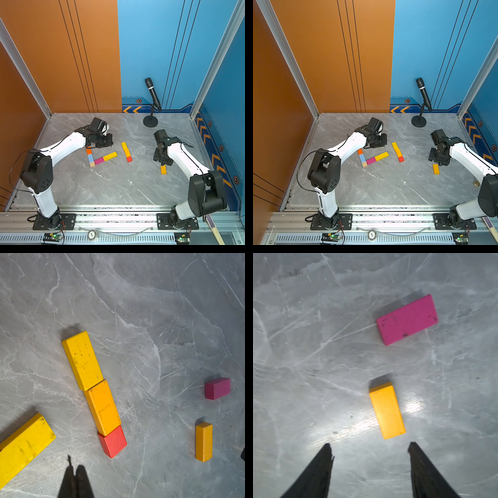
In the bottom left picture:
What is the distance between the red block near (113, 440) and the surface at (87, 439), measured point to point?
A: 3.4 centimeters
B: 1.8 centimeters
A

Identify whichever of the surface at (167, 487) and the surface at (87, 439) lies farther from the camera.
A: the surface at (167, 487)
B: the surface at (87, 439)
A

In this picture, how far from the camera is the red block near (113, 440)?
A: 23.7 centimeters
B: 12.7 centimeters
A

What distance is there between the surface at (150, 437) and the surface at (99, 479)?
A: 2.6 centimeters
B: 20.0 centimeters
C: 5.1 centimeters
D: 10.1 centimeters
D

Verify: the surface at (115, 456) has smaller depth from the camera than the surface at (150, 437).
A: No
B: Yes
B

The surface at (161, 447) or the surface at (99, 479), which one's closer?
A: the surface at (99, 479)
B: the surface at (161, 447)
A

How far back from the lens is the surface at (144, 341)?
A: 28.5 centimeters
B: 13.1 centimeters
A

